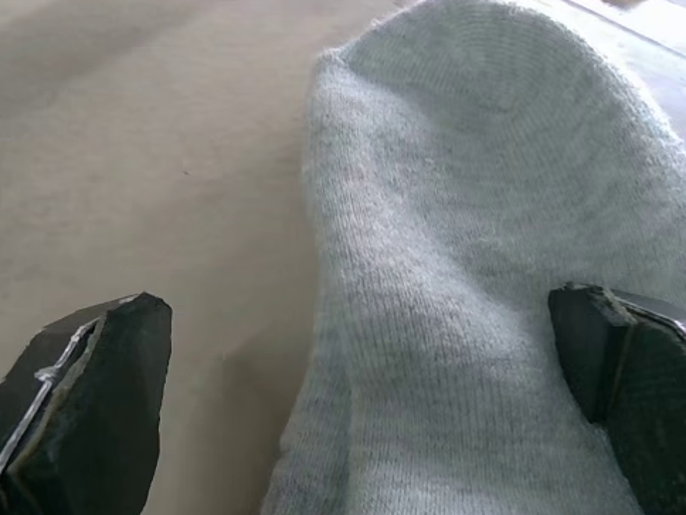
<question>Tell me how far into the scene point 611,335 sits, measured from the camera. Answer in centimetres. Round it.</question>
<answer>8 centimeters.</answer>
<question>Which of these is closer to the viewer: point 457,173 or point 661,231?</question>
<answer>Point 661,231.</answer>
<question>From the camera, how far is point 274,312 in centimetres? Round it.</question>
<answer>12 centimeters.</answer>
